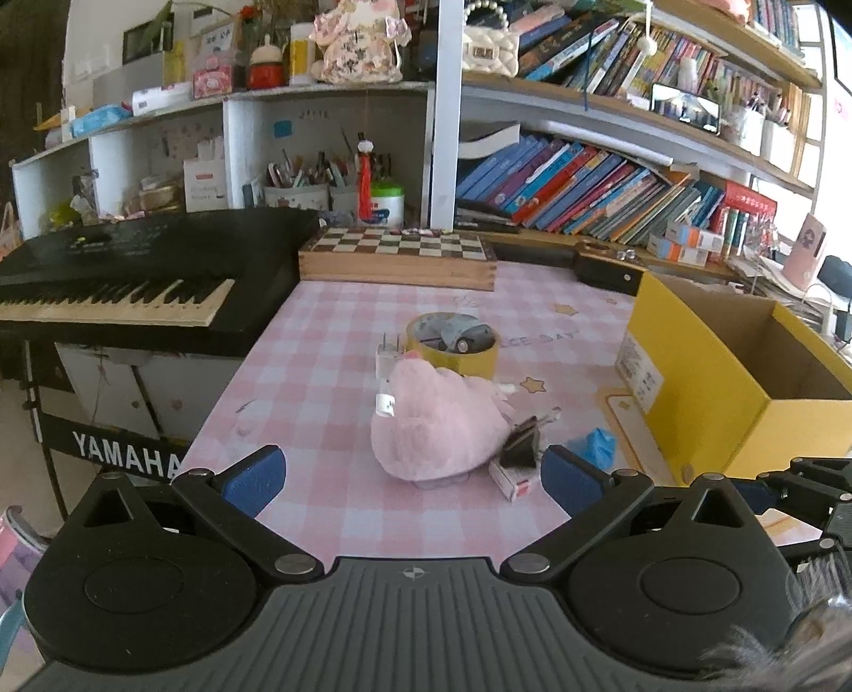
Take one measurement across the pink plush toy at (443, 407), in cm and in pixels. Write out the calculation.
Real size ≈ 7.6 cm
Opposite edges: (436, 480), (447, 369)
Size in the image = √((447 - 436)² + (480 - 369)²) = 112 px
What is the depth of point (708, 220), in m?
0.681
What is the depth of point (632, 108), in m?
0.531
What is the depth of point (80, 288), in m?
0.503
